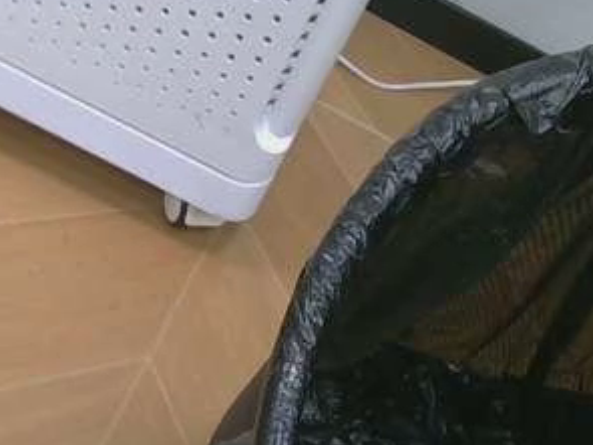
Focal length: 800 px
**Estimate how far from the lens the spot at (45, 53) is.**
0.561 meters

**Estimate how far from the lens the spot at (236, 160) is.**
0.579 meters

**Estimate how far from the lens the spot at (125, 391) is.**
0.553 meters

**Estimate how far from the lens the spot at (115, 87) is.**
0.563 meters

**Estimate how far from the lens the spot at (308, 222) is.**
0.751 meters

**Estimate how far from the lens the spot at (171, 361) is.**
0.586 meters

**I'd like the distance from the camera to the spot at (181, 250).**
0.663 meters

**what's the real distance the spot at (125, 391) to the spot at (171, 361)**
0.046 meters

